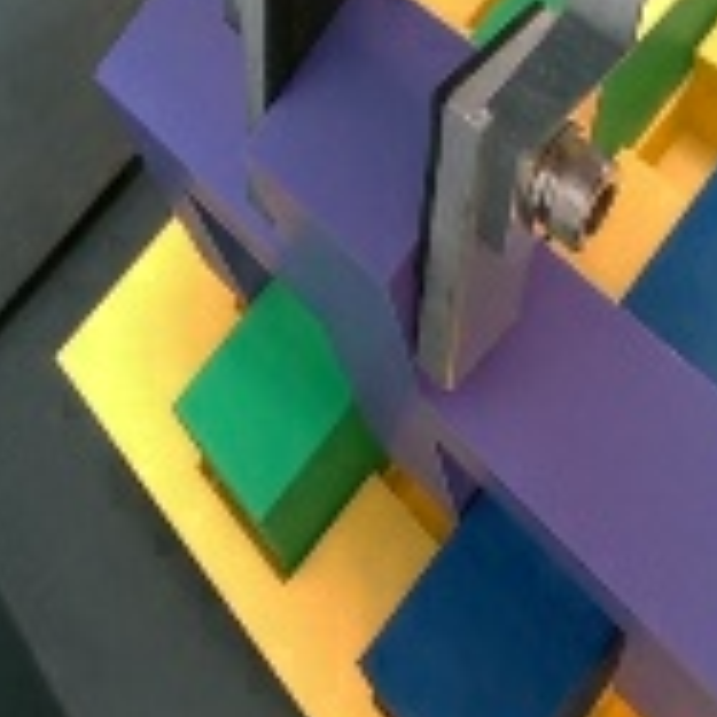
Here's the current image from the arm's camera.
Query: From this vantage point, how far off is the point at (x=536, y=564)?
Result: 0.192 m
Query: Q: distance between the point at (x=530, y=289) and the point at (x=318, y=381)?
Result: 0.069 m
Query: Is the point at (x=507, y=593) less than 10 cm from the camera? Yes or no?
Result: no
